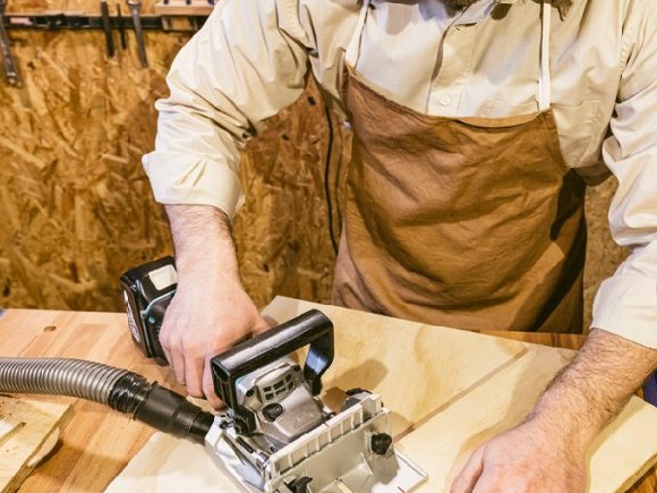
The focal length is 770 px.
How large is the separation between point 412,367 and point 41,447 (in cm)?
66

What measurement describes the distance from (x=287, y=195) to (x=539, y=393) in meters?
1.75

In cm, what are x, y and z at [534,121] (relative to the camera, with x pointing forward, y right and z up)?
(145, 40, 24)

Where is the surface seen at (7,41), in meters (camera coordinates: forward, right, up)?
(2.77, -1.10, 0.71)

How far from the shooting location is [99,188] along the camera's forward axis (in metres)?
3.07

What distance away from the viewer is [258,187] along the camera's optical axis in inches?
117

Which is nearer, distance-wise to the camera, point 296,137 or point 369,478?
point 369,478

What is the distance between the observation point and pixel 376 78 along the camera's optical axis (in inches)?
60.9

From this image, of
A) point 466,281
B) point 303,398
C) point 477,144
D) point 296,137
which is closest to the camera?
point 303,398

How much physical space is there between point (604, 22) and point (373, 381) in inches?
31.1

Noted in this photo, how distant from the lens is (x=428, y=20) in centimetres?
144

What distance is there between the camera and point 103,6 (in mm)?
2623

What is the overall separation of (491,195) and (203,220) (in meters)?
0.60

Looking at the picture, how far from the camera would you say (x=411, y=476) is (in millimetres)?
1236

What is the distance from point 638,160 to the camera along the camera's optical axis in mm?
1320

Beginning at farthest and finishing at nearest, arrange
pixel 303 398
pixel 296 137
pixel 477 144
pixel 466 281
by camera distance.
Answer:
pixel 296 137
pixel 466 281
pixel 477 144
pixel 303 398

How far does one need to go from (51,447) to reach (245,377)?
1.39 ft

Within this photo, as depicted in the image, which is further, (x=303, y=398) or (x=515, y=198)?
(x=515, y=198)

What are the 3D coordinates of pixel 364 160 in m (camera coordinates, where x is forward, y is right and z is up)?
(1.76, 0.08, 0.20)

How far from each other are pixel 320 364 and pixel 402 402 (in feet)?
0.60

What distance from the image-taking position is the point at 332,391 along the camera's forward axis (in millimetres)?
1433

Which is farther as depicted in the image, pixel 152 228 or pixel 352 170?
pixel 152 228

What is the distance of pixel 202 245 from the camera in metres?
1.54
